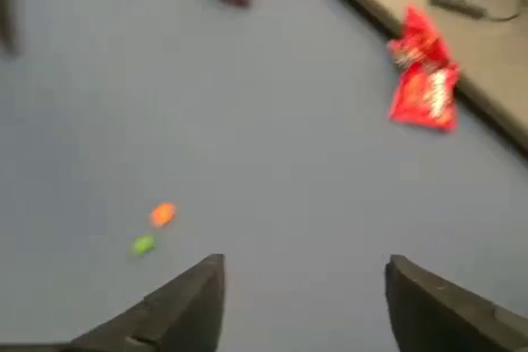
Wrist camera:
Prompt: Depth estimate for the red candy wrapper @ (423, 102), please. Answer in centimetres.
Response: About 40.6 cm

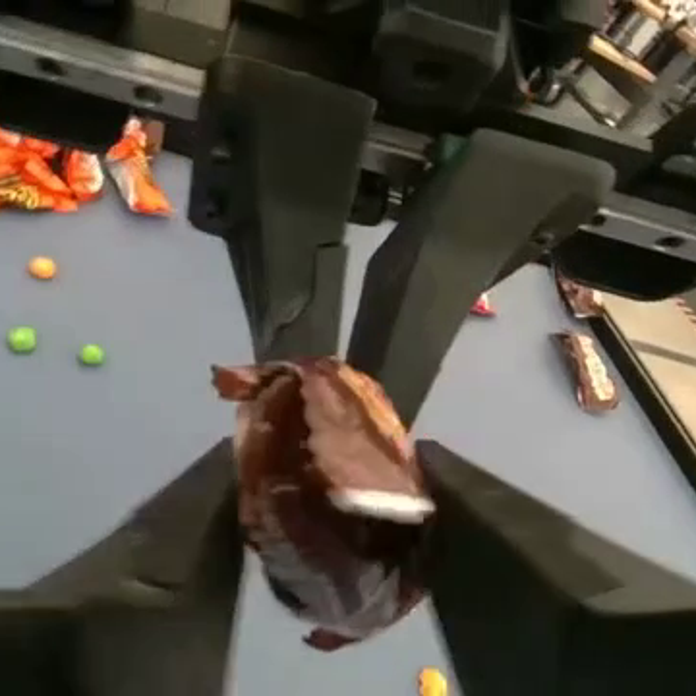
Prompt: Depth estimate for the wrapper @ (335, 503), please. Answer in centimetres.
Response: About 7.8 cm

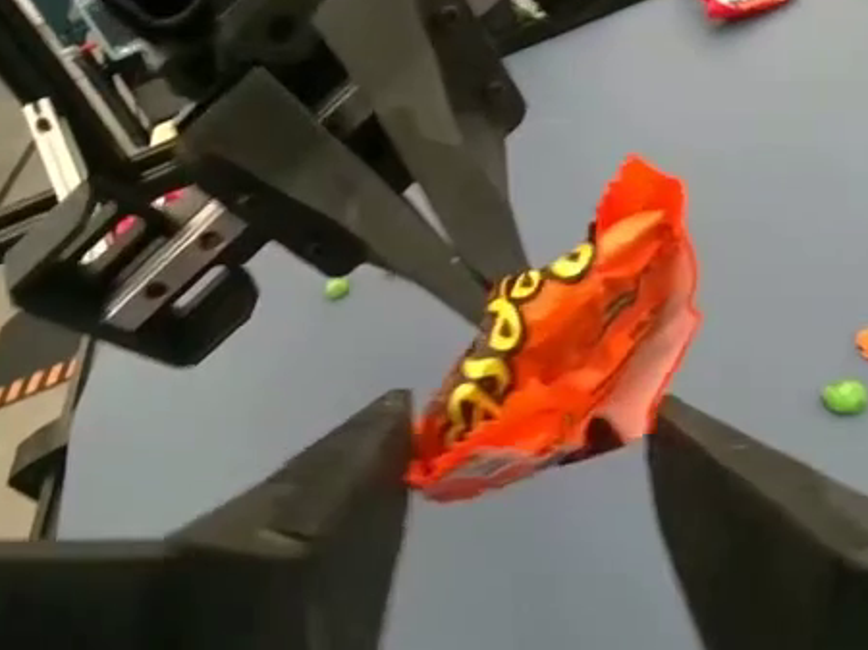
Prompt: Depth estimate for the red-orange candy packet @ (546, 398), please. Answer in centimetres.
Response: About 9.3 cm

